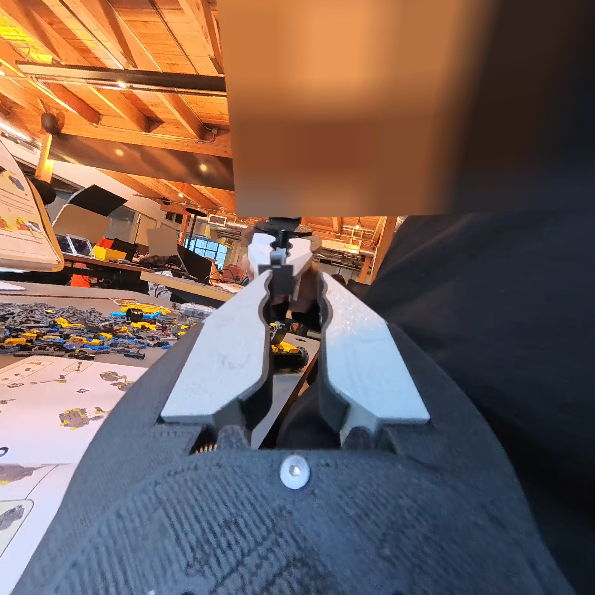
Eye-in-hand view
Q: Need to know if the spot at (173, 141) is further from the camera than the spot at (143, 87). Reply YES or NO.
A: YES
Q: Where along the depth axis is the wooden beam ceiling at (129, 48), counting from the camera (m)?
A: 3.12 m or so.
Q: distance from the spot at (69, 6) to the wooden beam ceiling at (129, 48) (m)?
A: My estimate is 0.59 m.
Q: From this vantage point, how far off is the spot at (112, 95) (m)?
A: The camera is 4.17 m from the spot at (112, 95).
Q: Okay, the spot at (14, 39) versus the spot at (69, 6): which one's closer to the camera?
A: Pretty sure it's the spot at (69, 6).
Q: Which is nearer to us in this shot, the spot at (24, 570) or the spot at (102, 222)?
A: The spot at (24, 570) is nearer.
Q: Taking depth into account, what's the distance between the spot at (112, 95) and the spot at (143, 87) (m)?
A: Best guess: 1.43 m.
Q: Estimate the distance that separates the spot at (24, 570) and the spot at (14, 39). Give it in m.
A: That's roughly 6.53 m.
